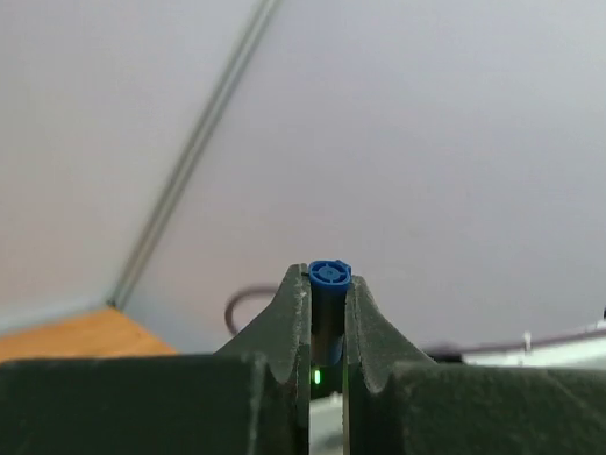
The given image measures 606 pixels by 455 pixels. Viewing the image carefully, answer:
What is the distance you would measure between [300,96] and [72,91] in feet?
1.28

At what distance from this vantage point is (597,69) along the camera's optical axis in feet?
2.34

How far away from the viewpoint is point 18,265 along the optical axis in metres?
0.66

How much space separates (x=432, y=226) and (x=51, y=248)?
2.020 ft

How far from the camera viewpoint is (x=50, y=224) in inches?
26.81

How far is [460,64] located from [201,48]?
44.7 centimetres

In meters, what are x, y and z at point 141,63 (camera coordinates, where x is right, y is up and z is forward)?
(-0.237, 0.241, 0.679)

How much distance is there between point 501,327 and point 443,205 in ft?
0.77

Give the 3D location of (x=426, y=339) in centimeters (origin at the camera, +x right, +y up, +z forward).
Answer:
(22.1, -20.0, 80.1)

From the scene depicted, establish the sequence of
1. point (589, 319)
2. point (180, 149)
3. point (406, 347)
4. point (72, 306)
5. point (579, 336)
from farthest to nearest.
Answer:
point (180, 149), point (72, 306), point (589, 319), point (579, 336), point (406, 347)

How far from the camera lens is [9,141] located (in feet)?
1.82

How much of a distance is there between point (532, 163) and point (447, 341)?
1.119 feet

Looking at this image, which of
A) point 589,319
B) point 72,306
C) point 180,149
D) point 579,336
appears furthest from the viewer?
point 180,149

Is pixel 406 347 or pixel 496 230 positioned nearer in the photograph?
pixel 406 347

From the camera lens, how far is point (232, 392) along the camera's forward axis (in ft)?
0.11

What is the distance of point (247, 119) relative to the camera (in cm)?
87.6

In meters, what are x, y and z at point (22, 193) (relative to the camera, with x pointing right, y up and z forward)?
(-0.363, 0.044, 0.608)

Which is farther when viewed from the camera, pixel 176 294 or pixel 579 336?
pixel 176 294

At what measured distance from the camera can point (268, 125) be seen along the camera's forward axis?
2.840 feet

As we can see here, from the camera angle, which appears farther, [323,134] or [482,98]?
[323,134]

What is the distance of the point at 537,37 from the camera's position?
0.73m

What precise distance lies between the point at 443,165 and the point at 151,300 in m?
0.63

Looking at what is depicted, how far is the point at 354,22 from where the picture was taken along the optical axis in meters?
0.82
